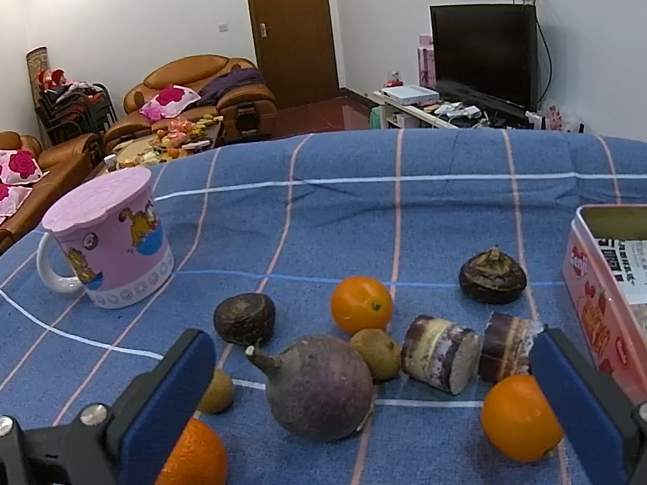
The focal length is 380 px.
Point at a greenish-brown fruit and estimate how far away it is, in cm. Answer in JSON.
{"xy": [381, 353], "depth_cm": 18.2}
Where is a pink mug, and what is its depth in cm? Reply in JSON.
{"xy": [106, 226], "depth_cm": 22.4}
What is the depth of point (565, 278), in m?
0.239
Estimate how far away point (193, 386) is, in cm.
8.8
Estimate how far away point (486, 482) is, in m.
0.131
